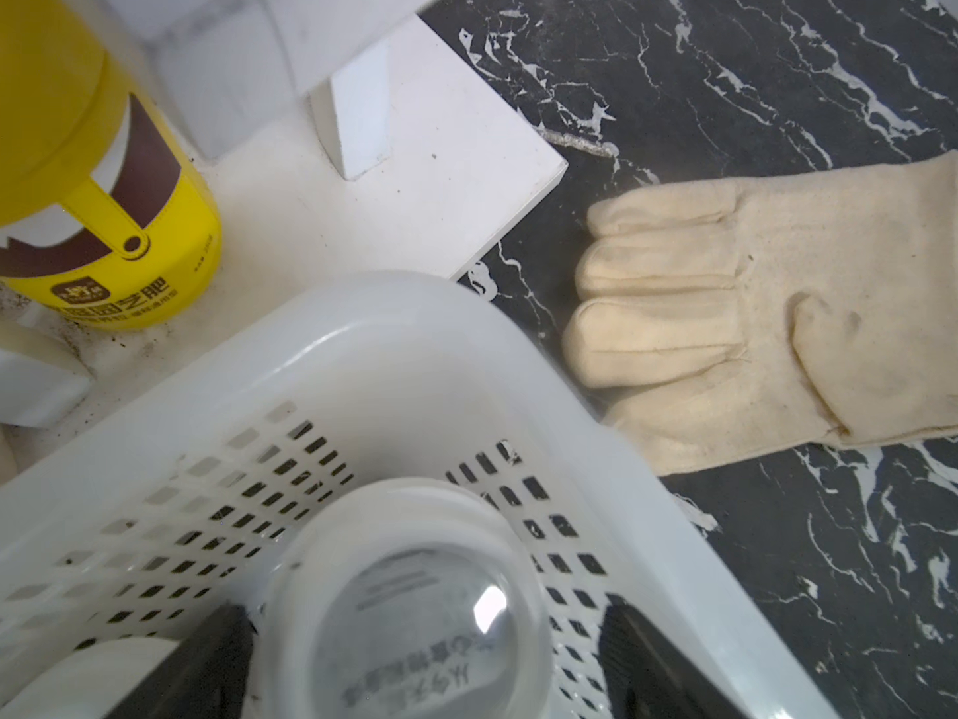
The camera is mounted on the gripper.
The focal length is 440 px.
Want the glove at (804, 300) farther from the image centre? Push it from which side, left or right?
Answer:
left
Is the glove at (804, 300) in the direction the gripper goes when it moves right in the camera image?
Answer:
yes
If only the right half of the picture were kept, would the yellow bottle at (14, 163) be cropped out?
Answer:
yes
